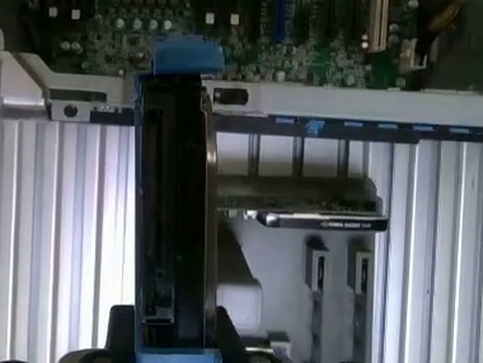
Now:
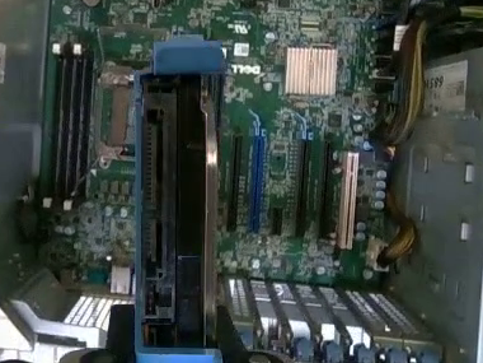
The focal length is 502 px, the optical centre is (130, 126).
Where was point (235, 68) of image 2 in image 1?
out of view
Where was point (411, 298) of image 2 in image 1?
[454, 83]
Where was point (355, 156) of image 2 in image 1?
out of view
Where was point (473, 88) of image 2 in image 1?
out of view
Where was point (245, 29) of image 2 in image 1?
out of view
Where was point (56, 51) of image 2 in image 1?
out of view
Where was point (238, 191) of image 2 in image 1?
out of view
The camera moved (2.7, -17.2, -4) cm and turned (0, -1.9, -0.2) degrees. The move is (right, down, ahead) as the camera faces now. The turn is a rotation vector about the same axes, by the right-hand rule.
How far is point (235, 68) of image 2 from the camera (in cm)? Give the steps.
Same point in image 1: out of view, so can't triangulate
Depth by eye ≈ 47.2 cm
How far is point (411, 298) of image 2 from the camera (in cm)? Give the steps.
Same point in image 1: (454, 83)
Lens distortion: too large to triangulate
Depth by eye ≈ 40.4 cm
